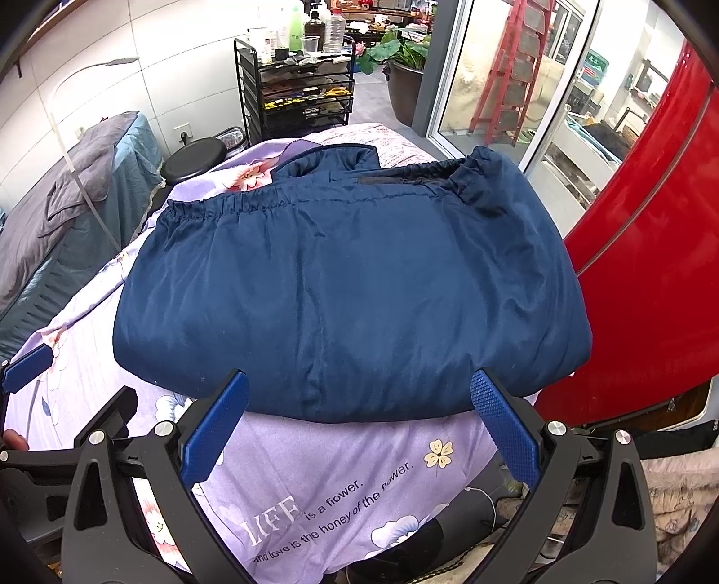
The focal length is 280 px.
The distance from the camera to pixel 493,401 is 9.1 centimeters.
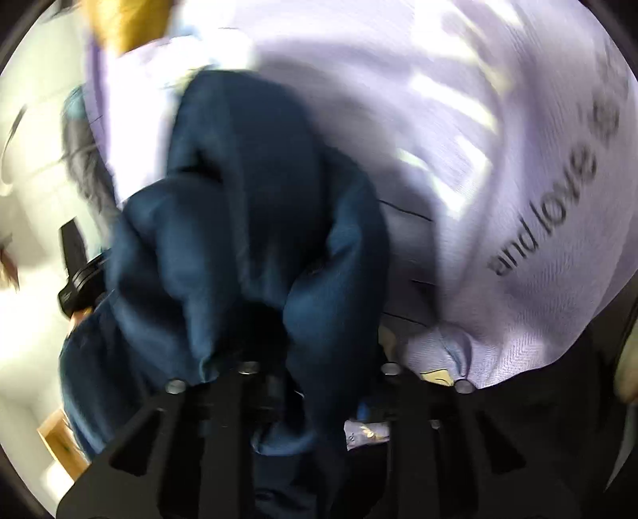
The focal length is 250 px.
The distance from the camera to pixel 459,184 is 10.4 centimeters.
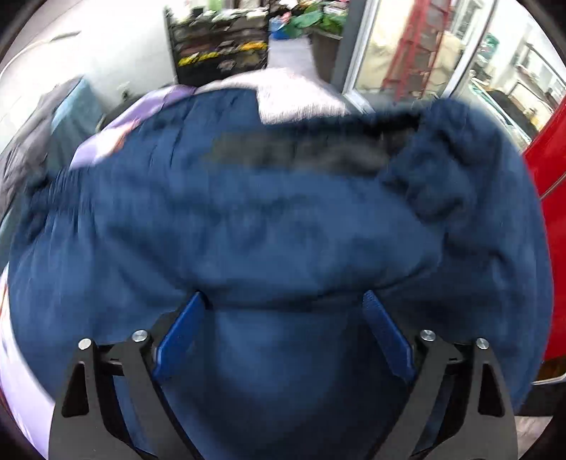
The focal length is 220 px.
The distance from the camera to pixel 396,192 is 11.9 centimeters.
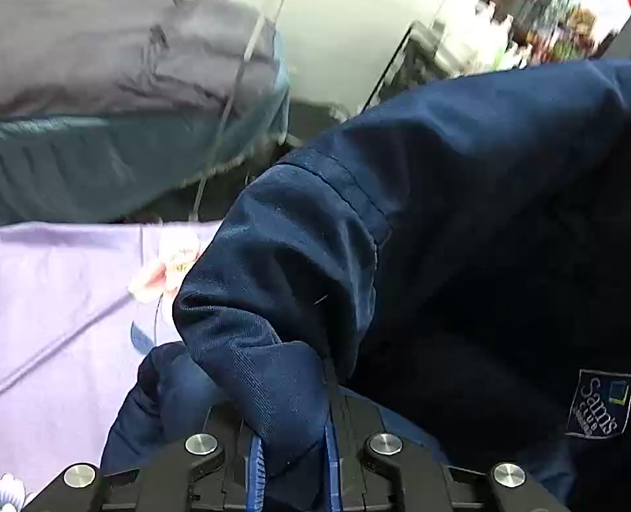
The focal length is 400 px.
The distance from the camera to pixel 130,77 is 89.6 centimeters.
